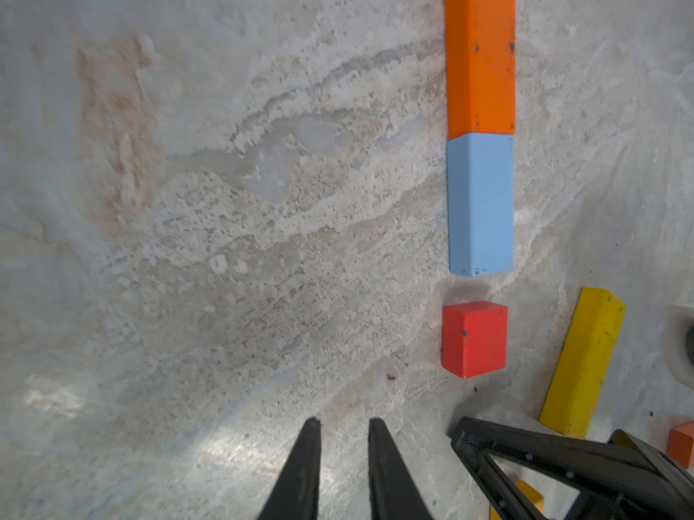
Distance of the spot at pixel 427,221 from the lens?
Its depth is about 13.9 cm.

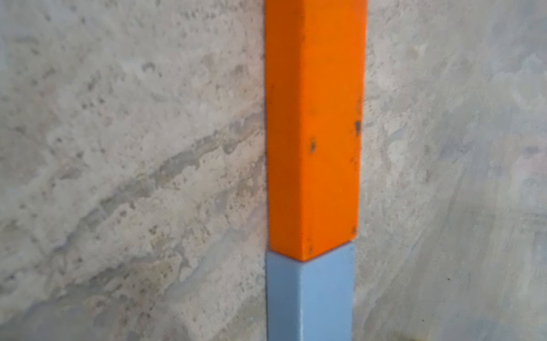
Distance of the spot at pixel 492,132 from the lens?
Its depth is about 25.1 cm.

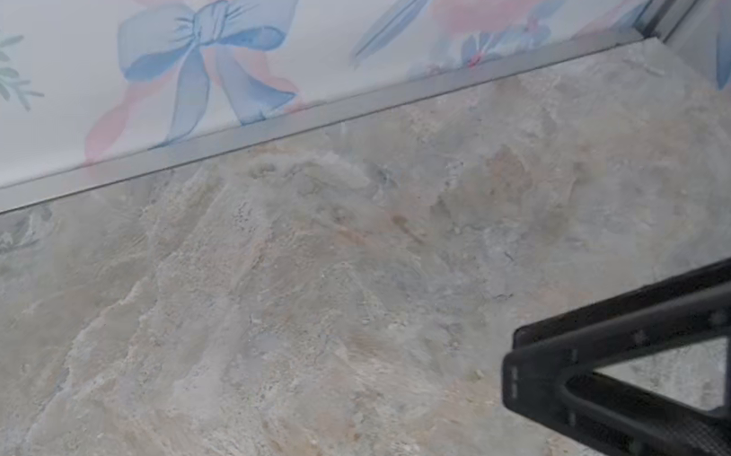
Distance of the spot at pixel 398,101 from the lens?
Its depth is about 56.9 cm.

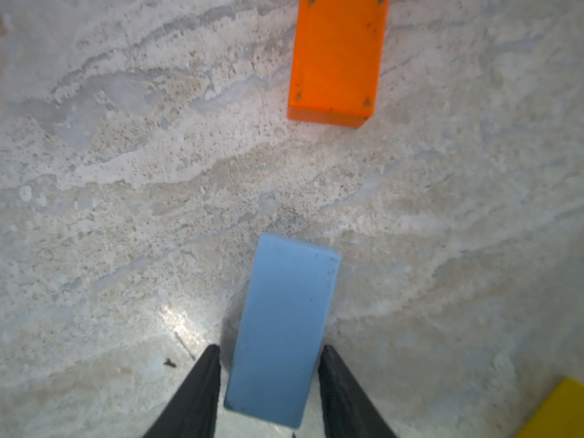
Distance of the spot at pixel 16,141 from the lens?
Its depth is about 9.3 cm.

